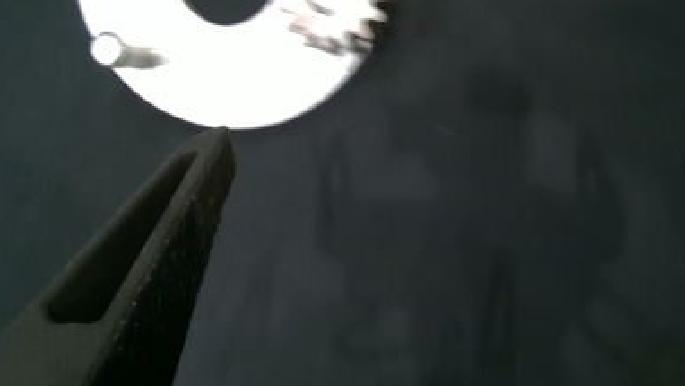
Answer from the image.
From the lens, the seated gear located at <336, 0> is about 21 cm away.
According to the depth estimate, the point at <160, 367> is 9 cm from the camera.
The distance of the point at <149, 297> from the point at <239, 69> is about 18 cm.
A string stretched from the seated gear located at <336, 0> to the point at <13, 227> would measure 20 cm.
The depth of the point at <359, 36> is 21 cm.
